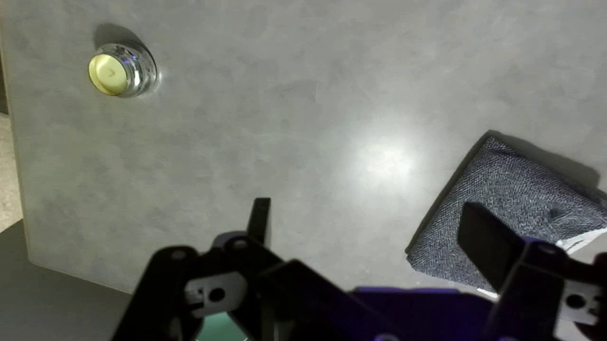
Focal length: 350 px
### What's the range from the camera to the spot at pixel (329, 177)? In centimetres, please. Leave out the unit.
57.6

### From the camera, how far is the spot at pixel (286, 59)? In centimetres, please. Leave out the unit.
50.5

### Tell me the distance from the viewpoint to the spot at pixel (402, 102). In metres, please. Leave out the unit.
0.505

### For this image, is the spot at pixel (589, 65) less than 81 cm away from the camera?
Yes

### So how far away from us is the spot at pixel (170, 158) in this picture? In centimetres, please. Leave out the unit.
60.7

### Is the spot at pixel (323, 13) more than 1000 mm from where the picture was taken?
No

